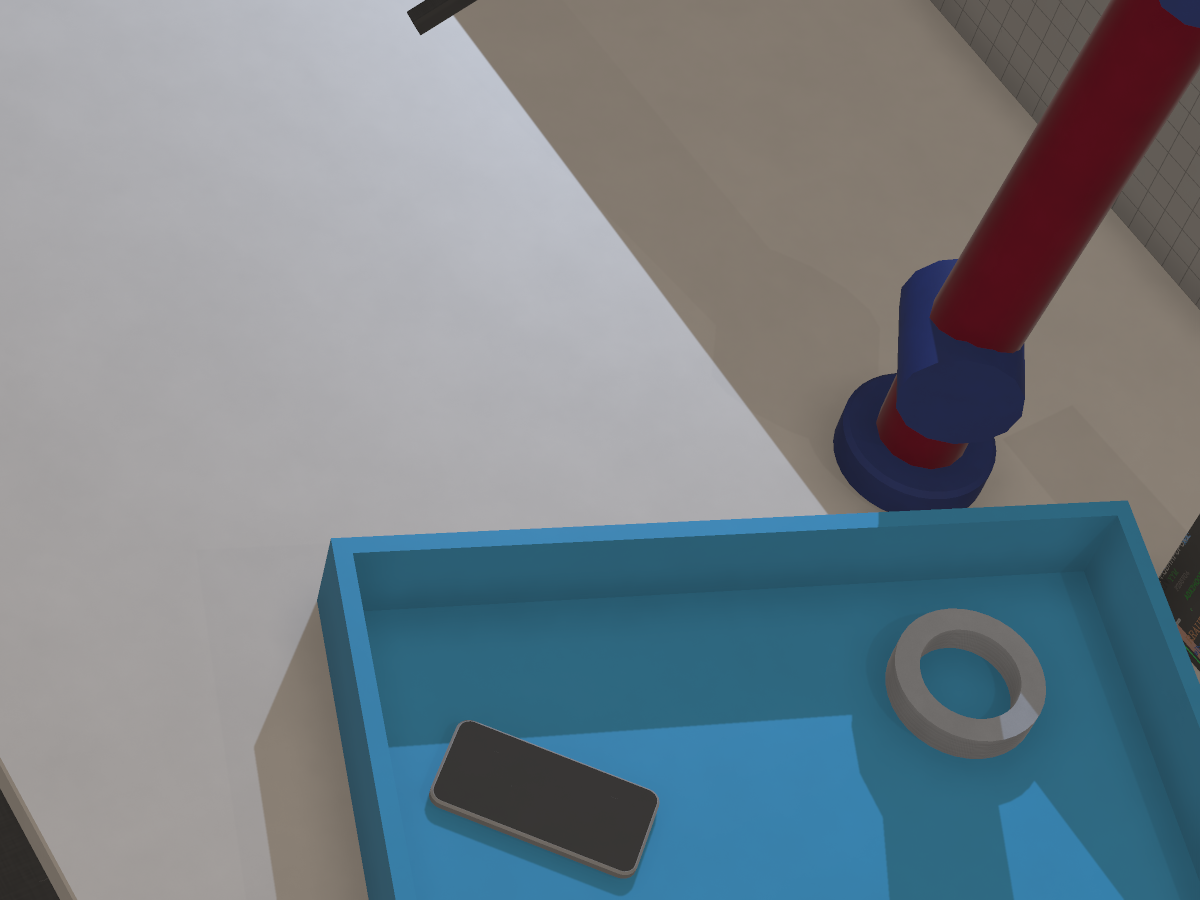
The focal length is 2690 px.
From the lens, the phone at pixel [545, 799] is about 1.81 m away.
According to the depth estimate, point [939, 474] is 2.03 m from the camera.
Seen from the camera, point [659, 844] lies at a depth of 1.82 m.
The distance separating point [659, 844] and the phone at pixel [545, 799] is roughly 0.08 m.
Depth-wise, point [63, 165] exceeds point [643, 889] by 0.29 m.
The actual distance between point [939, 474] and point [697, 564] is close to 0.22 m.
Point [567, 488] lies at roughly 1.99 m from the camera.
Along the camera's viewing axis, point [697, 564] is 1.92 m out.
